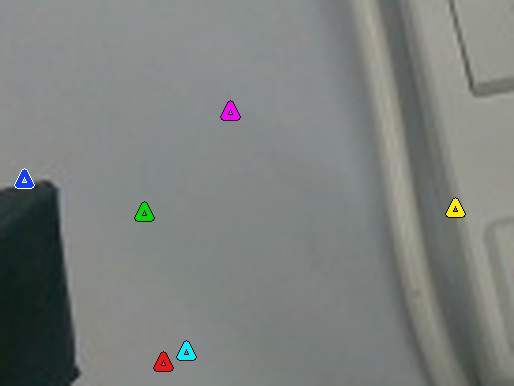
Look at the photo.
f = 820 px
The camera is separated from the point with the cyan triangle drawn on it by twenty centimetres.
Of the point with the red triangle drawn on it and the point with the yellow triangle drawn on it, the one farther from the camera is the point with the red triangle drawn on it.
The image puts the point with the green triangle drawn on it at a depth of twenty-one centimetres.
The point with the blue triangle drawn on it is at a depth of twenty-two centimetres.
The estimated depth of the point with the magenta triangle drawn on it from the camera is twenty-one centimetres.
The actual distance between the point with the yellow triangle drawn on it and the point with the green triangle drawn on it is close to eight centimetres.
